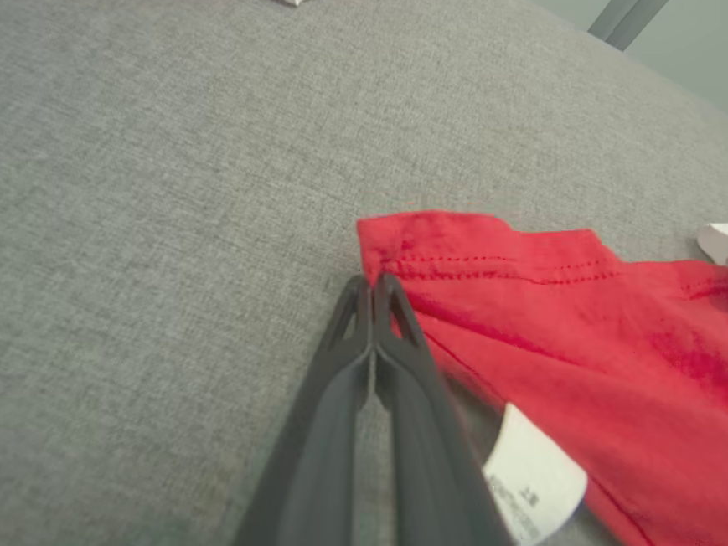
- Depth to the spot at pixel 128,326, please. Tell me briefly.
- 96 millimetres.
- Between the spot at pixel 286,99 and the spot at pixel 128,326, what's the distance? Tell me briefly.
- roughly 93 millimetres
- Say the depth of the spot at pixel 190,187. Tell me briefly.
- Close to 117 millimetres.
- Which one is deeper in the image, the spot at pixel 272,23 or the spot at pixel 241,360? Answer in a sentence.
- The spot at pixel 272,23 is deeper.
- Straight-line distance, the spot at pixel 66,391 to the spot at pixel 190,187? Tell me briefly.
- 61 millimetres
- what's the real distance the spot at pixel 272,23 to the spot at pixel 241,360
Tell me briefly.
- Somewhere around 139 millimetres.
